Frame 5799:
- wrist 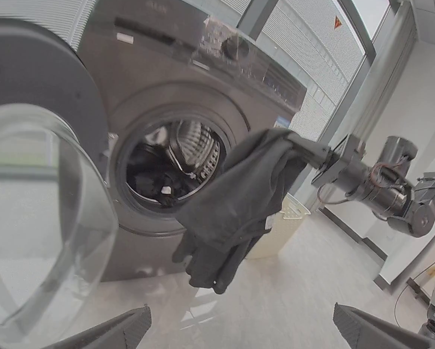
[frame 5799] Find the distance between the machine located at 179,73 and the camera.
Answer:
39.6 centimeters.
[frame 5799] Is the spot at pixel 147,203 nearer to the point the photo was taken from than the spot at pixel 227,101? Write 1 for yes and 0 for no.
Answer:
0
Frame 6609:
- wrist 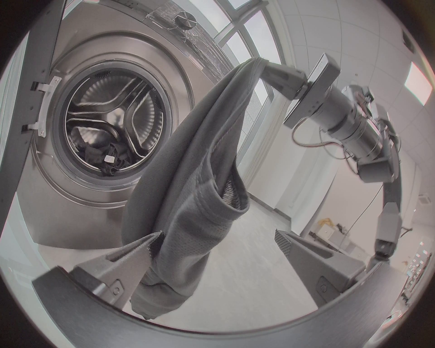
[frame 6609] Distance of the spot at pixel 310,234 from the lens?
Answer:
182.9 centimeters.
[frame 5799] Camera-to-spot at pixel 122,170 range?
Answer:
44.3 centimeters.
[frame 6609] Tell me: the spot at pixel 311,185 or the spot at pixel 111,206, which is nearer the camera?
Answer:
The spot at pixel 111,206.
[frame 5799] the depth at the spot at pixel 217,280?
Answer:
37.3 centimeters.
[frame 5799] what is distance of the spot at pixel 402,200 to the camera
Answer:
22.6 centimeters.
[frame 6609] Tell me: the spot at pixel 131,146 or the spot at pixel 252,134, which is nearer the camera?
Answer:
The spot at pixel 131,146.
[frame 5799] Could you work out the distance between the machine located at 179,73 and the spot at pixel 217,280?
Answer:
44.4 centimeters.
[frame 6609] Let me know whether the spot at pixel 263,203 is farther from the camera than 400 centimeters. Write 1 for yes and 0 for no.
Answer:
0
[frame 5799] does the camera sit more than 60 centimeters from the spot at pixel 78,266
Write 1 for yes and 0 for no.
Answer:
0
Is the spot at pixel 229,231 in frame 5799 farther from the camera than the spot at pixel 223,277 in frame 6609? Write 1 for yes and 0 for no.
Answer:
0
